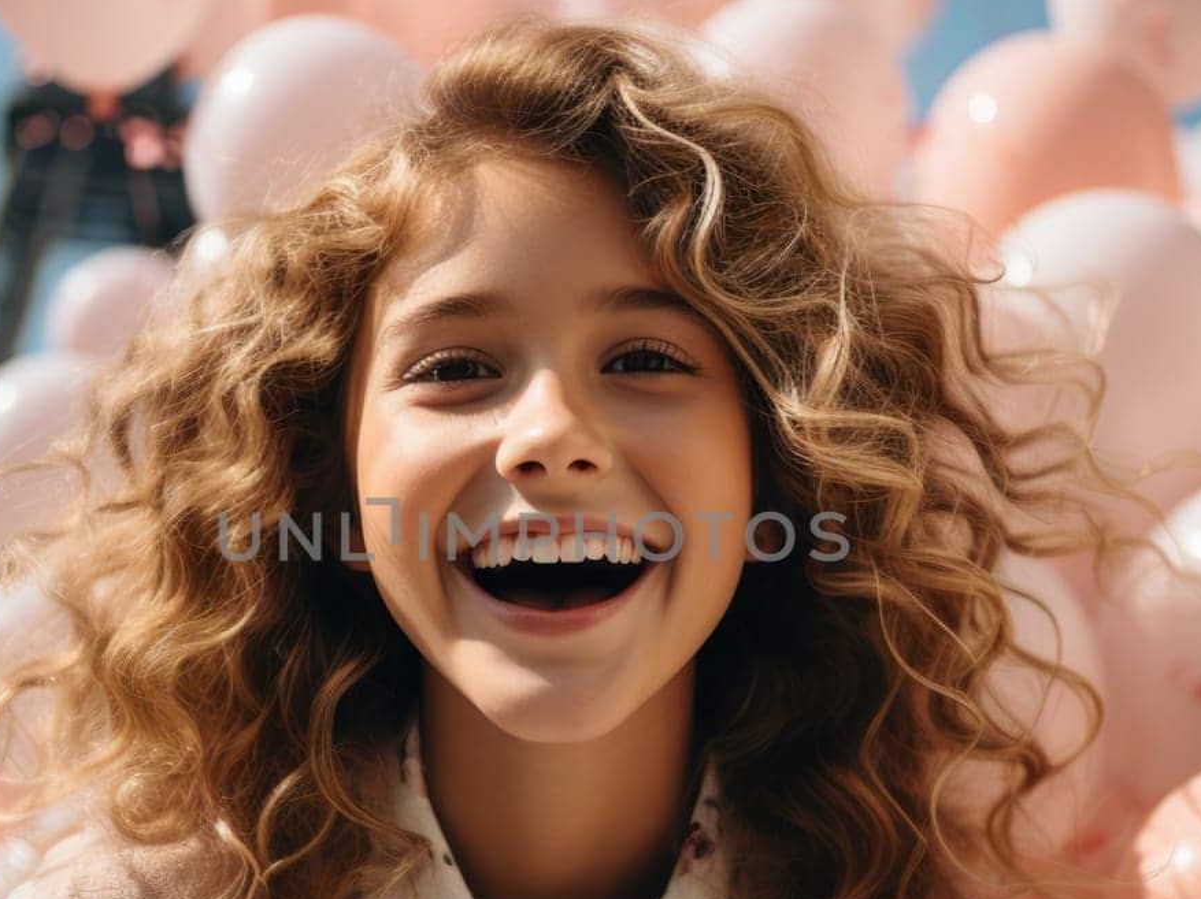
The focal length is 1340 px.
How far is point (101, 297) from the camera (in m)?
2.604
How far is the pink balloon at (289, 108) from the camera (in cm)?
184.9
